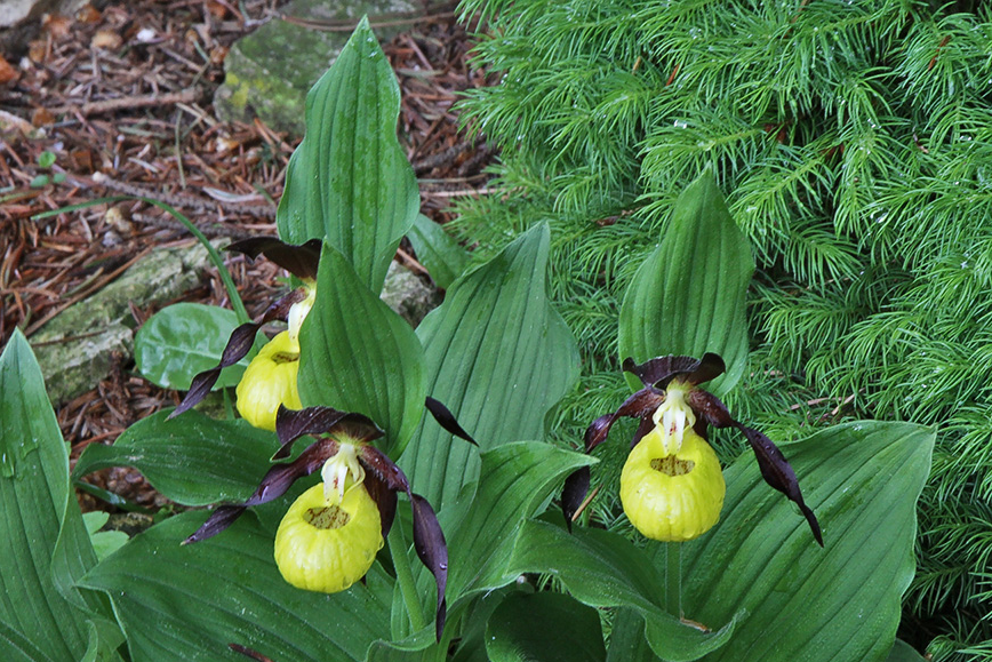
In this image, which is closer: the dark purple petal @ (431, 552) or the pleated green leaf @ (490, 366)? the dark purple petal
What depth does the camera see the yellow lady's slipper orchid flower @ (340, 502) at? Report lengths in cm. about 36 centimetres
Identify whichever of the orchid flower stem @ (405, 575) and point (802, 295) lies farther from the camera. point (802, 295)
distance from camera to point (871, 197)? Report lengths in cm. about 44 centimetres
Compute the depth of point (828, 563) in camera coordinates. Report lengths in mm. about 396 millimetres
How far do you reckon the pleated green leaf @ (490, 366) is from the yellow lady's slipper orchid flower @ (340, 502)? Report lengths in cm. about 9 centimetres
